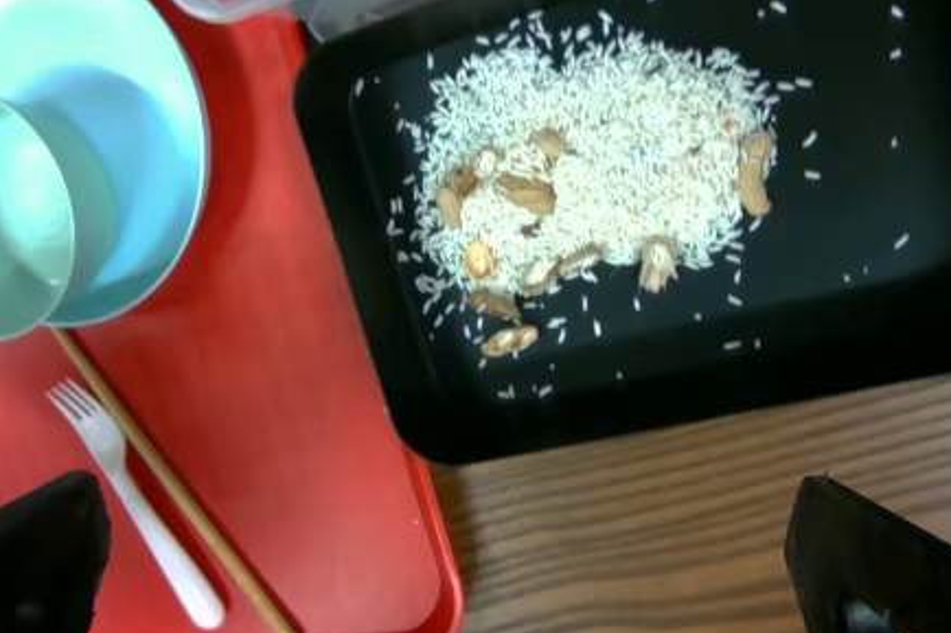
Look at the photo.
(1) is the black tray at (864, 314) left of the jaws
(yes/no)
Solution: no
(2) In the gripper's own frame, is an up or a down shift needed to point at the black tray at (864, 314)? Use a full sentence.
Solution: For pointing at the black tray at (864, 314), the required vertical shift in the gripper's frame is down.
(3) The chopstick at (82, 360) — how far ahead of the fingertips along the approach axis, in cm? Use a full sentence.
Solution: The remaining forward travel before the fingers are even with the chopstick at (82, 360) is 24.6 centimetres.
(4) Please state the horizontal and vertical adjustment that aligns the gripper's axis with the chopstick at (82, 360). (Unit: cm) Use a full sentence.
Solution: The in-plane displacement from the gripper axis to the chopstick at (82, 360) amounts to 19.7 centimetres left and 14.1 centimetres down.
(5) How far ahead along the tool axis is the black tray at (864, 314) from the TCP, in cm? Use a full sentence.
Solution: The remaining forward travel before the fingers are even with the black tray at (864, 314) is 18.5 centimetres.
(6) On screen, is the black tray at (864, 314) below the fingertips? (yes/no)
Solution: No.
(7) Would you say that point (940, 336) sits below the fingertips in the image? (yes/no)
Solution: No.
